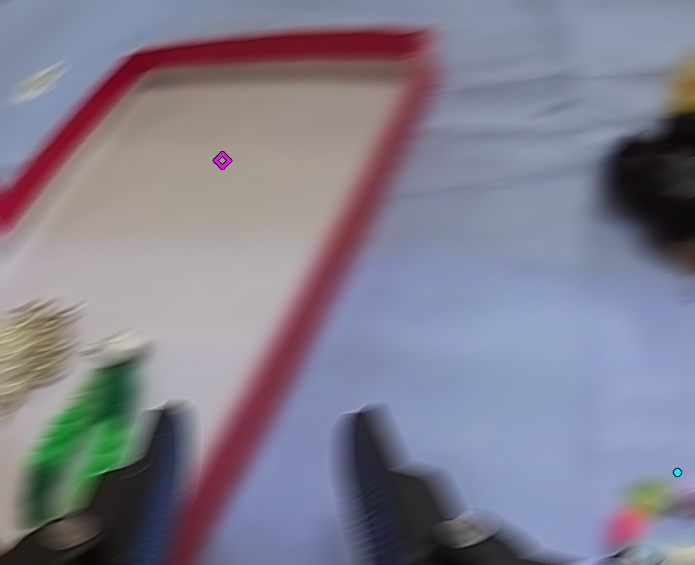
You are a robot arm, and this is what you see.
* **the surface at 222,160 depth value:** 28.2 cm
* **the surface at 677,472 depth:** 14.4 cm
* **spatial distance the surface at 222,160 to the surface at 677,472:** 24.4 cm
